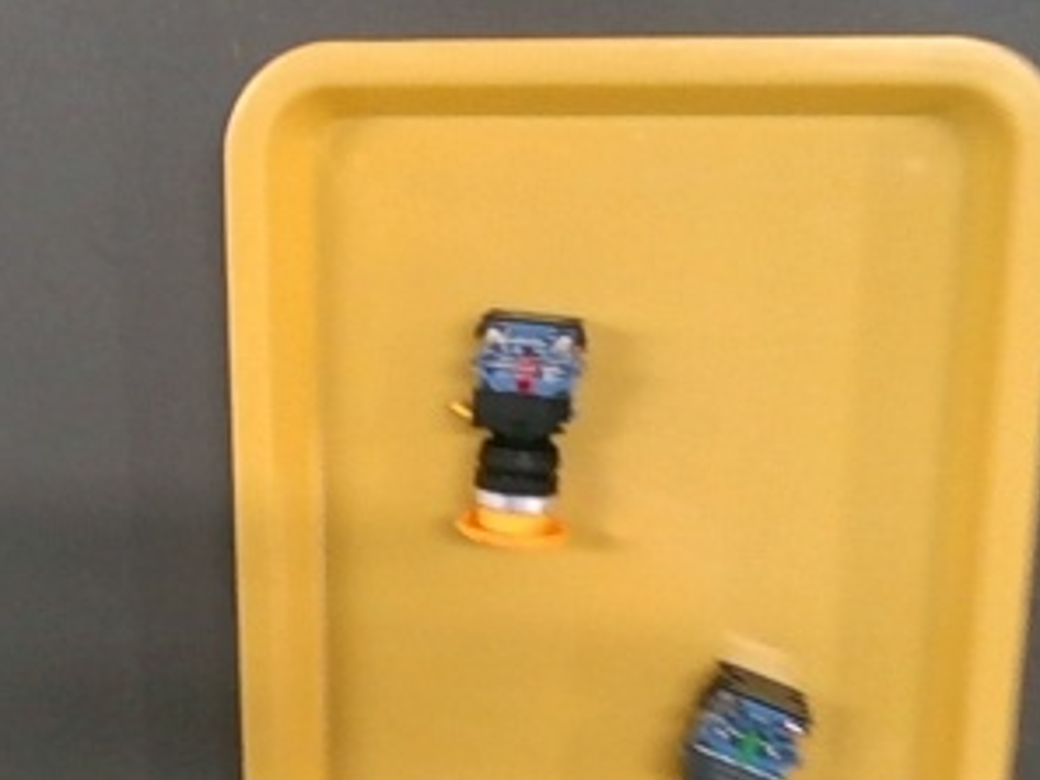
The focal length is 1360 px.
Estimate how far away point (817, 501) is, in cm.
46.8
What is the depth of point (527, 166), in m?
0.462
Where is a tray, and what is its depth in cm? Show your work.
Location: (936, 225)
Edge pixels: (236, 526), (1034, 526)
Apparent size = 1034 - 236 = 798 px
Physical size ~ 26.7 cm
Distance from the camera = focal length * physical size / apparent size = 1360 * 26.7 / 798 = 45.5 cm
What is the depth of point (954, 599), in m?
0.460
